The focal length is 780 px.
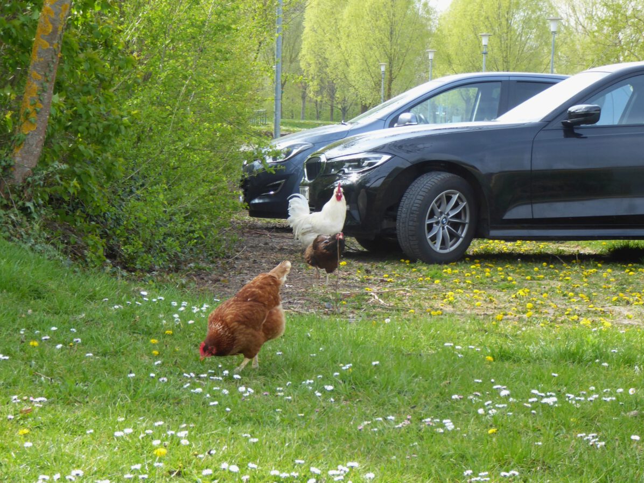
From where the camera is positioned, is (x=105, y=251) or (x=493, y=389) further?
(x=105, y=251)

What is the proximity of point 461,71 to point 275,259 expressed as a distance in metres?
42.0

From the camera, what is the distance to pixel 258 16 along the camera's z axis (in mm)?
10702

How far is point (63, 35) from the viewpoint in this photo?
619 centimetres

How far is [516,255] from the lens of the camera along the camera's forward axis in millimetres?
8977

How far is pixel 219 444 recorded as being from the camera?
328 centimetres

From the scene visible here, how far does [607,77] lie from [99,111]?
507cm

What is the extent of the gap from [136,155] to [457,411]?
180 inches

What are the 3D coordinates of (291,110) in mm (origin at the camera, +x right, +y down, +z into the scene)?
(-2787, -11988, 71209)

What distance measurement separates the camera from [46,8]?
233 inches

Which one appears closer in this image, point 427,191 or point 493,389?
point 493,389

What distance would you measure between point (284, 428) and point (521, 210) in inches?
196

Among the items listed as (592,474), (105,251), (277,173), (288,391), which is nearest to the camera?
(592,474)

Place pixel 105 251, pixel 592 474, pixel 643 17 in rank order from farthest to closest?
1. pixel 643 17
2. pixel 105 251
3. pixel 592 474

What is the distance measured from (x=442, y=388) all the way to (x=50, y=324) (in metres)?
2.52

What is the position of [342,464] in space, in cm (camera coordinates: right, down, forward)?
(8, 90, 312)

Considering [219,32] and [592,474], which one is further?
[219,32]

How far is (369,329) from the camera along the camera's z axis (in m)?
5.30

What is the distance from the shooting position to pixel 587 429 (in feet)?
11.7

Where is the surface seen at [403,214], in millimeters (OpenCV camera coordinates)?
(805, -273, 7713)

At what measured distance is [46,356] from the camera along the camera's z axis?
14.2 ft

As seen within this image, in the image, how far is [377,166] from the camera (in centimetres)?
780

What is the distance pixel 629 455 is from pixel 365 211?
15.7 ft
